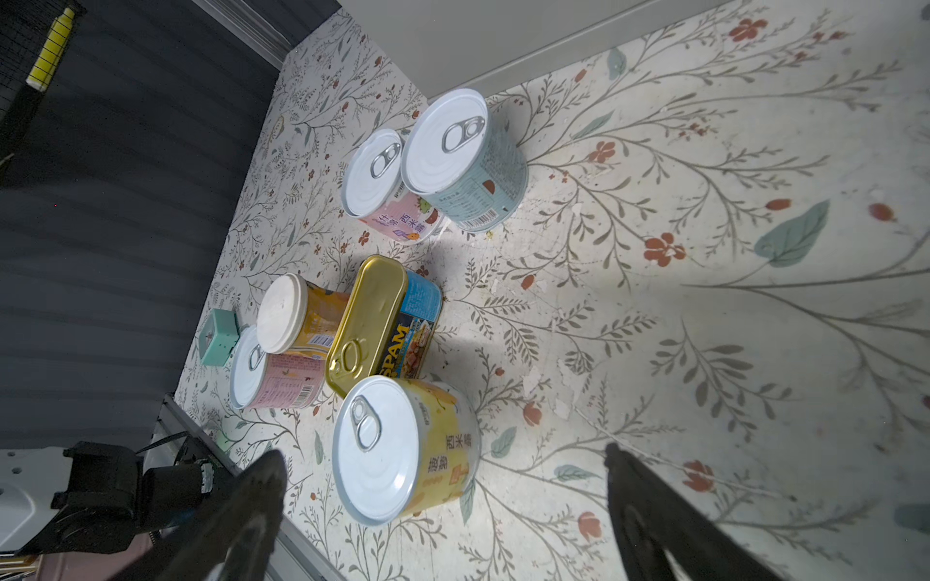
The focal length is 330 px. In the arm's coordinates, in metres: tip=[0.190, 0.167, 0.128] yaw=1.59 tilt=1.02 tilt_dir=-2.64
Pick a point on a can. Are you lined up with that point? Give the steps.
Can: pixel (405, 434)
Going straight down, the gripper lands at: (571, 448)
Gap right in the picture ≈ -0.070 m
Gap up in the picture ≈ 0.008 m
Picture right, in the arm's axes = (cos(yaw), sin(yaw)) = (cos(1.59), sin(1.59)) = (-0.019, 1.000)
Picture up, in the arm's axes = (-sin(yaw), cos(yaw)) = (-1.000, -0.019)
Move = gap right · picture right + gap up · picture up = -0.070 · (-0.019, 1.000) + 0.008 · (-1.000, -0.019) = (-0.007, -0.070) m
New position = tip + move = (0.190, 0.167) + (-0.007, -0.070) = (0.183, 0.097) m
Length of the move = √((-0.007)² + (-0.070)²) = 0.070 m
Lined up (within 0.02 m)? 0.070 ≥ 0.02, so no
